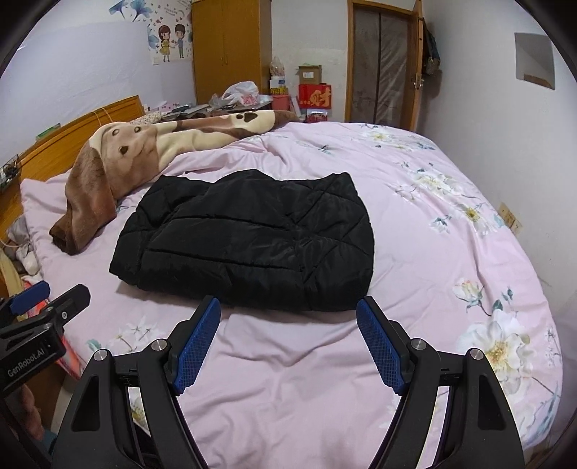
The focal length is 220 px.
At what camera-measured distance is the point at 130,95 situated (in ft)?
3.778

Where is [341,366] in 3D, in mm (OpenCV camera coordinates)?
(72, 175, 270)

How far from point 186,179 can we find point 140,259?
20.9 cm

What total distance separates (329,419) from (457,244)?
452 mm

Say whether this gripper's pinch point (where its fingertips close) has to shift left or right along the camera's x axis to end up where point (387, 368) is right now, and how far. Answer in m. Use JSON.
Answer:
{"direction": "right", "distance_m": 0.040}

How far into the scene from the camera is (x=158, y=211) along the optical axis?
0.401m

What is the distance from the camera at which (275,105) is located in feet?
7.239

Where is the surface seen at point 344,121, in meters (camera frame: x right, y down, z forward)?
(0.680, -1.490, 2.451)

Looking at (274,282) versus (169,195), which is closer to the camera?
(274,282)

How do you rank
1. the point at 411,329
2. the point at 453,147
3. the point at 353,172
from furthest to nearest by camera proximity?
the point at 453,147, the point at 353,172, the point at 411,329

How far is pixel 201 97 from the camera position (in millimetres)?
1993

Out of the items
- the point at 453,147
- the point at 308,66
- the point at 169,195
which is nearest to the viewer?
the point at 169,195

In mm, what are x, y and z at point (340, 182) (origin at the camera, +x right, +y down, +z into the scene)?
(90, -102, 375)

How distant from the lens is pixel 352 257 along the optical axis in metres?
0.303

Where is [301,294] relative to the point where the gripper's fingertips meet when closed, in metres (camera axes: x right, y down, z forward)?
(0.014, 0.037, 0.168)

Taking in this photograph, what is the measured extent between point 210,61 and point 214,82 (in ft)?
0.864

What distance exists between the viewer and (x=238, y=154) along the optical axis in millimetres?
771

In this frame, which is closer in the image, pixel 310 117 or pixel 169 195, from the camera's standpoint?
pixel 169 195

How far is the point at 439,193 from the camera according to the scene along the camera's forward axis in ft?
1.776

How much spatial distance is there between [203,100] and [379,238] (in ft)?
8.221

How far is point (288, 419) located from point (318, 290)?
183 mm

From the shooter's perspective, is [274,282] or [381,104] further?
[381,104]

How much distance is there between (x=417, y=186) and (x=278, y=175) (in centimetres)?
43.3

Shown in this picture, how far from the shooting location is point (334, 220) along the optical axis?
1.105 feet

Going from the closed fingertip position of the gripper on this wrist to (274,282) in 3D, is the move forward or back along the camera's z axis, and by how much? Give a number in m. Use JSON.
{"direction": "forward", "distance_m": 0.172}

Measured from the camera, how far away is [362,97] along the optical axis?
238.4cm

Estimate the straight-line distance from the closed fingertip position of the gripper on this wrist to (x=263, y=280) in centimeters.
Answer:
17.9
